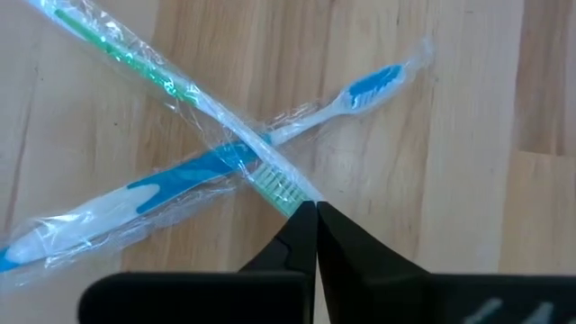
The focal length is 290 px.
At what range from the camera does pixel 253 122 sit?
0.13m

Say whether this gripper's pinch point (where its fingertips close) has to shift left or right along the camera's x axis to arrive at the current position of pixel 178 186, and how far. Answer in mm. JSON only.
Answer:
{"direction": "left", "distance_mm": 55}

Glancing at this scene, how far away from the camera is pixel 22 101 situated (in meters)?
0.12

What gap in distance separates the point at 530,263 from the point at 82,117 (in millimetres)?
218

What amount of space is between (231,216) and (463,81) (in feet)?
0.42

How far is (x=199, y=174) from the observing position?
0.399 feet

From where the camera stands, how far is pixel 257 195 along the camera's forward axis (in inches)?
5.07

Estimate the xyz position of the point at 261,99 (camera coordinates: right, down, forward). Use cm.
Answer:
(-1.2, -2.9, 13.1)

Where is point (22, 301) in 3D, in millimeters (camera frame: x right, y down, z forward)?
(-106, 55, 117)

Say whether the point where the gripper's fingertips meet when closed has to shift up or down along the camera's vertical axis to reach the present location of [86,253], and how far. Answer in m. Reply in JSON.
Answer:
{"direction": "down", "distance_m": 0.019}

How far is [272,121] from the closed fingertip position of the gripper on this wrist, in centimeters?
4.6

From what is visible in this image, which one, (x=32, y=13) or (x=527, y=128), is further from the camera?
(x=527, y=128)

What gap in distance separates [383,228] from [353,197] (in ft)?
0.07

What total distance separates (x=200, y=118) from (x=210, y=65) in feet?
0.08

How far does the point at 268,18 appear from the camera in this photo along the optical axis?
132mm

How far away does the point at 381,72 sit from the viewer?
13.7 cm

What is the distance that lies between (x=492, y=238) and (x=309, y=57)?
124 mm

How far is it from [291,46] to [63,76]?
0.10 meters

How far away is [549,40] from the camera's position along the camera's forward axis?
148mm

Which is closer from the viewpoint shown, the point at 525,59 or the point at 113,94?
the point at 113,94

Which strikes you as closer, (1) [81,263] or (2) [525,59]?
(1) [81,263]

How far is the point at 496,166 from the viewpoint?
0.14 metres

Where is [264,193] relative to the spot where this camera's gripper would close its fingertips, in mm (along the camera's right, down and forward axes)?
(-21, -5, 19)

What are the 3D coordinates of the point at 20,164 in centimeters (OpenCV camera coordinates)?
(-10.9, 0.0, 11.8)

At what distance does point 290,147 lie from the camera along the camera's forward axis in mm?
131
